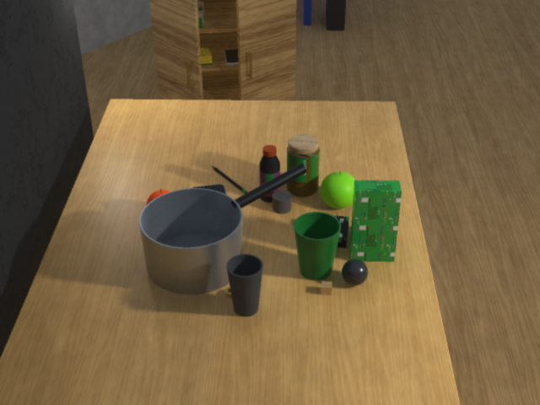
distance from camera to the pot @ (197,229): 167 centimeters
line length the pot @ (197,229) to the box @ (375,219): 38 centimeters
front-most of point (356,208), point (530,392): Point (356,208)
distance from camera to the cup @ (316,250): 149 centimeters
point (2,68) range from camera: 156 centimeters
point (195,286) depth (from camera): 151 centimeters
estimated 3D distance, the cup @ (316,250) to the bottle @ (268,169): 30 centimeters
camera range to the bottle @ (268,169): 172 centimeters
